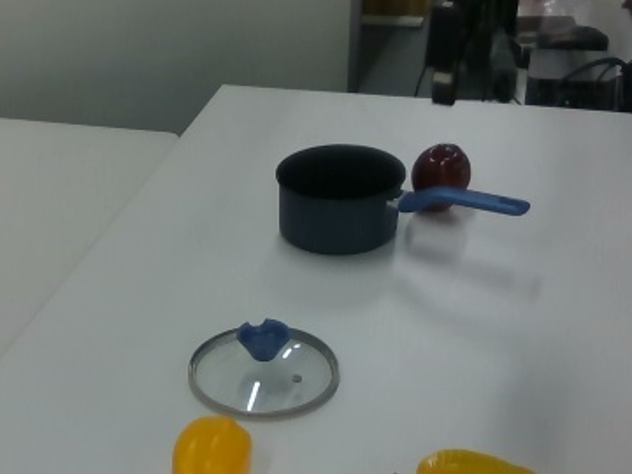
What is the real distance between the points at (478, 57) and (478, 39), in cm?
1.8
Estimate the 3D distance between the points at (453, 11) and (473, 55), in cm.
14.0
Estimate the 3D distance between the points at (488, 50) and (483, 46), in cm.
0.6
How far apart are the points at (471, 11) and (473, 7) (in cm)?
0.4
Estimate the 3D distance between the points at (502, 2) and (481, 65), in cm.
6.2
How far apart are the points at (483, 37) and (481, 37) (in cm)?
0.2
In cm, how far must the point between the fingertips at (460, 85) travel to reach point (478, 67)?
4.3
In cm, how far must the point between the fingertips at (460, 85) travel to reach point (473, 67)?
4.3
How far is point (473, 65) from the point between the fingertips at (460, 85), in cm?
4.3
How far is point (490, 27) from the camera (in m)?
1.056
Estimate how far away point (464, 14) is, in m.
0.985
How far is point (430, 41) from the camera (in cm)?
98.1
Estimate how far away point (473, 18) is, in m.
0.992
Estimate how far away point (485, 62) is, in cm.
108.3
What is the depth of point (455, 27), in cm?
96.3
